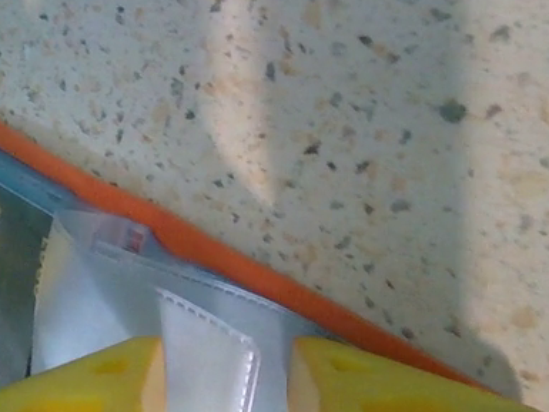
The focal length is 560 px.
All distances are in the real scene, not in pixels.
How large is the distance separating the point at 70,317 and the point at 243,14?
0.221ft

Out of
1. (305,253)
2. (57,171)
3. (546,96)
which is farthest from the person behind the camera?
(57,171)

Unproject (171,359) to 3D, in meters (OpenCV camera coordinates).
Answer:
(-0.019, 0.027, 0.101)

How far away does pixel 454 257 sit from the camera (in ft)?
0.28

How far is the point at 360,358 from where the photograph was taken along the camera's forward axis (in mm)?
84

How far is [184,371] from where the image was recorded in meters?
0.10

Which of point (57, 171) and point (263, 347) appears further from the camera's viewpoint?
point (57, 171)

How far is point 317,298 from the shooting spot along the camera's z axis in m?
0.10

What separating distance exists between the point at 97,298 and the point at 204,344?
23mm

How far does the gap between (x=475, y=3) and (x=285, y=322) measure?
0.188ft

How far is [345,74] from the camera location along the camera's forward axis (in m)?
0.09

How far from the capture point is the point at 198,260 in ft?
0.35

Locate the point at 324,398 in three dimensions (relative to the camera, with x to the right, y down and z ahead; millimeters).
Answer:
(6, 24, 73)

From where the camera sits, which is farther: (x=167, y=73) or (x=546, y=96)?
(x=167, y=73)

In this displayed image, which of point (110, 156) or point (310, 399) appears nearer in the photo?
point (310, 399)

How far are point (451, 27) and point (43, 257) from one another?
0.295 feet

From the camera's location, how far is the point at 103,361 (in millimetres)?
81

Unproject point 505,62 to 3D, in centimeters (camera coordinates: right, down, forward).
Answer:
(3.2, -2.0, 7.9)

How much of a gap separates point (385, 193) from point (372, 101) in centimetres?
1.4

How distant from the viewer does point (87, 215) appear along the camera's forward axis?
11.3 cm

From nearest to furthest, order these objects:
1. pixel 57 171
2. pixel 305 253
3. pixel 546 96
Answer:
pixel 546 96, pixel 305 253, pixel 57 171

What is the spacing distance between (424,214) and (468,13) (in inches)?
1.18

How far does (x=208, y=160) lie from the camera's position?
105 mm
